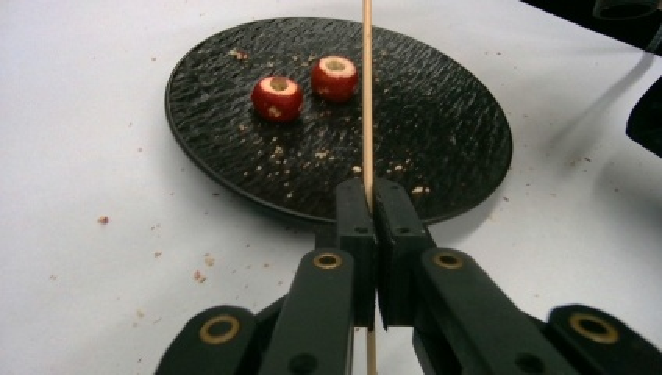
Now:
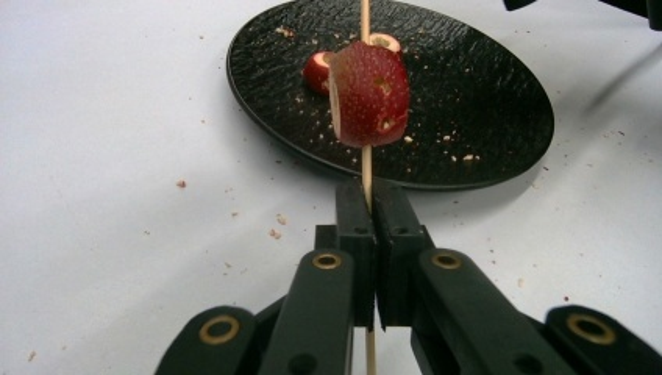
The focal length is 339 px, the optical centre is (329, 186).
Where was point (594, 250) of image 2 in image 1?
[551, 291]
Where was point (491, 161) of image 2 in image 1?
[441, 194]
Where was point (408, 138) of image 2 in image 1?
[356, 168]
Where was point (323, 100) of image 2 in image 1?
[270, 127]
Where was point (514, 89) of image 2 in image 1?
[475, 115]
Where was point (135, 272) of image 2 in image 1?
[28, 326]
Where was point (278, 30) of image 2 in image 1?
[231, 52]
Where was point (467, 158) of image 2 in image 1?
[416, 191]
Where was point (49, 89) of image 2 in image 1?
out of view
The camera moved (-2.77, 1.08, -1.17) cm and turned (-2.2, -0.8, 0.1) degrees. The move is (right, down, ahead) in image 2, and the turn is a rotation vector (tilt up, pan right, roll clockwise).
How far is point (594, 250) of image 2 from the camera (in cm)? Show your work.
Same point in image 1: (551, 291)
Lens distortion: small
Without the rotation = (551, 291) rotated by (2.2, 0.8, -0.1) degrees = (555, 277)
Disparity in x = 555 − 594 = -39 px
Pixels from centre = 555 − 329 = 226 px
Depth = (focal length × move right − pixels from centre × move ahead) / disparity = (339 × (-2.77) − 226 × (-1.17)) / (-39) = (-939.03 − (-264.42)) / (-39) = -674.61 / (-39) = 17.3 cm
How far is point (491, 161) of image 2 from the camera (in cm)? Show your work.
Same point in image 1: (441, 194)
Lens distortion: small
Without the rotation = (441, 194) rotated by (2.2, 0.8, -0.1) degrees = (446, 181)
Disparity in x = 446 − 491 = -45 px
Pixels from centre = 446 − 329 = 117 px
Depth = (focal length × move right − pixels from centre × move ahead) / disparity = (339 × (-2.77) − 117 × (-1.17)) / (-45) = (-939.03 − (-136.89)) / (-45) = -802.14 / (-45) = 17.8 cm
